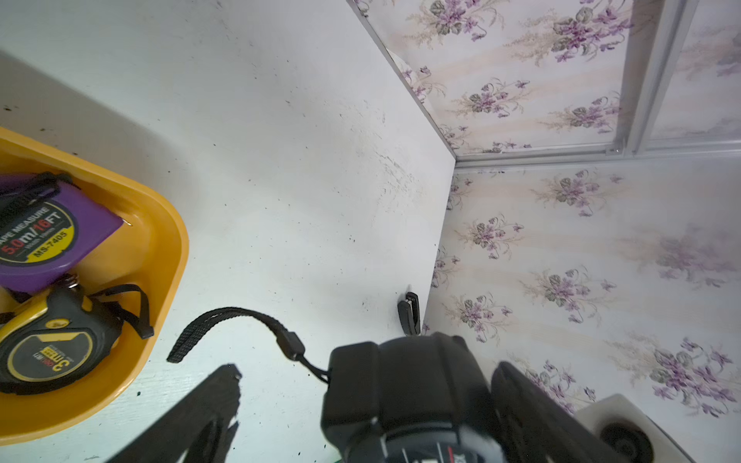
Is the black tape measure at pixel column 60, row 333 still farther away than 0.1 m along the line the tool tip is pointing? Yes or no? no
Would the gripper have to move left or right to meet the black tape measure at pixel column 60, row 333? left
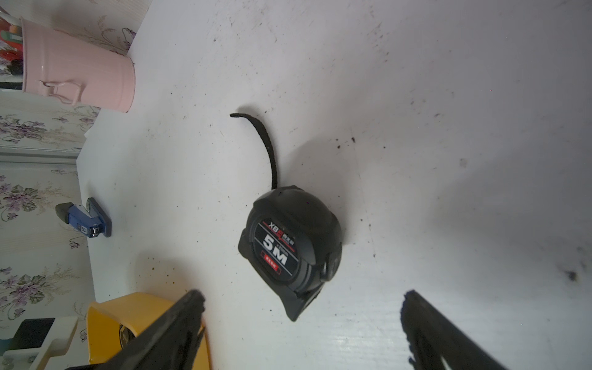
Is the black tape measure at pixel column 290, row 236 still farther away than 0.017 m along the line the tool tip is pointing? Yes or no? yes
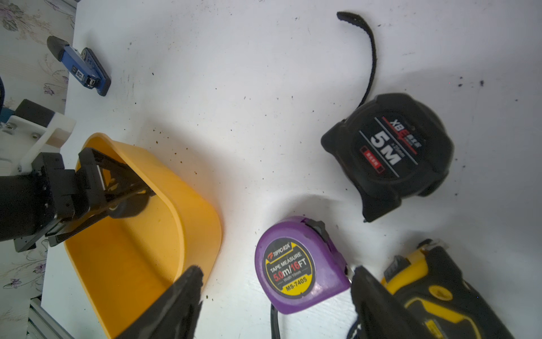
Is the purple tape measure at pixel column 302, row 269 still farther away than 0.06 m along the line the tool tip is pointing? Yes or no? no
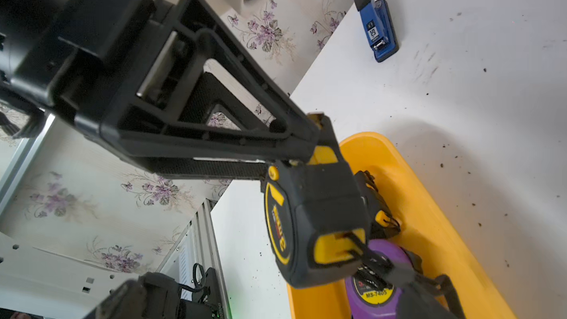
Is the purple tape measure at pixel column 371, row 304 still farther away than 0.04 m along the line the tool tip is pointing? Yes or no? yes
